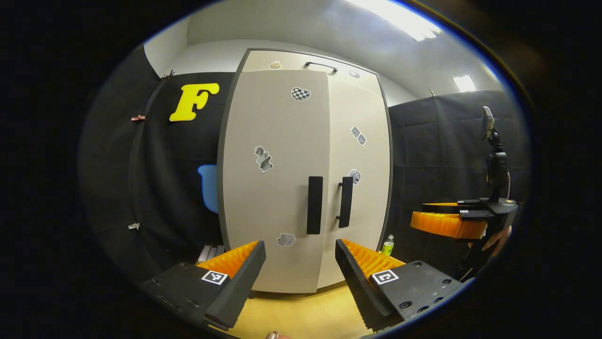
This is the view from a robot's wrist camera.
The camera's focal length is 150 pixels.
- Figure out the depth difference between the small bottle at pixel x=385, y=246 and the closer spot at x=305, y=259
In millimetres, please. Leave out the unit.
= 333
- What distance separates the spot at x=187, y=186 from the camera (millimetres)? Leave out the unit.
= 706
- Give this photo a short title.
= Robot gripper facing a cabinet
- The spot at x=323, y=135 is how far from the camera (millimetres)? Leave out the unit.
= 346
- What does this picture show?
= A gripper with orange and black fingers points toward a tall beige cabinet with black handles and stickers, with black curtains on either side and a yellow letter F on the left.
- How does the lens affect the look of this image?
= It gives a rounded, fisheye view with curved lines and dark corners.
